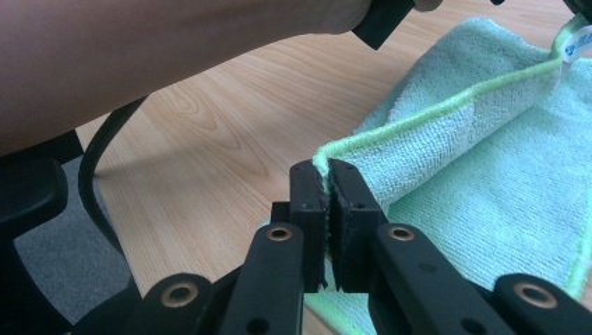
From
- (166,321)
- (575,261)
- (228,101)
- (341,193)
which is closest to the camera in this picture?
(166,321)

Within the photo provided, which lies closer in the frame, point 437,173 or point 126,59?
point 126,59

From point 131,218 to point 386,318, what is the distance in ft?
0.624

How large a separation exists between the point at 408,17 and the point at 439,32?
0.168ft

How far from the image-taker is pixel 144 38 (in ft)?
0.464

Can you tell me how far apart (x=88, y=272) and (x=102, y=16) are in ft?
3.479

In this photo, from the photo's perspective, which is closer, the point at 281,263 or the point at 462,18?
the point at 281,263

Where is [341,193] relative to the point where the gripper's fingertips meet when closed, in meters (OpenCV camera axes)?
(0.004, 0.001, -0.029)

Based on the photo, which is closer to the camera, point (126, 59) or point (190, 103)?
point (126, 59)

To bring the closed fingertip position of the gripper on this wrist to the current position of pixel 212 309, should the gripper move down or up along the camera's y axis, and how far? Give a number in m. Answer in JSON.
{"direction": "down", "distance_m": 0.020}

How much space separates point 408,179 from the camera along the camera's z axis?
0.467 ft

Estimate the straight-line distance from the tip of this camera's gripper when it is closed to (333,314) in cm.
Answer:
5.8

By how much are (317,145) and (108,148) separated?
190 millimetres

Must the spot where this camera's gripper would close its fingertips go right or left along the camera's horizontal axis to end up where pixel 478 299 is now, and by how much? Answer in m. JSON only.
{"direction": "right", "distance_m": 0.022}

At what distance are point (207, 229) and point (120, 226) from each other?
0.211 feet

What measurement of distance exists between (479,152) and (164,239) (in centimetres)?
19.8

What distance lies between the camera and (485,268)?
5.36 inches

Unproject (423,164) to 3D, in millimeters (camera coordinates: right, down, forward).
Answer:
(61, -1, 144)

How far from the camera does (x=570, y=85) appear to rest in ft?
0.666

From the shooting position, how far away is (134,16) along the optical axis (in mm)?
135

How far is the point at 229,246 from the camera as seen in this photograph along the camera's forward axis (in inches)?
6.84

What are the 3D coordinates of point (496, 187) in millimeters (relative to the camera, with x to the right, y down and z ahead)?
(109, 11, 164)

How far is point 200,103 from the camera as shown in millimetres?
290

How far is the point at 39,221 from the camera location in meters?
0.271

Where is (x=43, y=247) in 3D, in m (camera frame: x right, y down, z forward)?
(-0.877, 0.282, 1.050)

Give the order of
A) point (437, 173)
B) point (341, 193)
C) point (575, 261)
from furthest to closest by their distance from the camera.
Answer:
point (437, 173), point (575, 261), point (341, 193)

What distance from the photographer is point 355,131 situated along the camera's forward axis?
0.217m
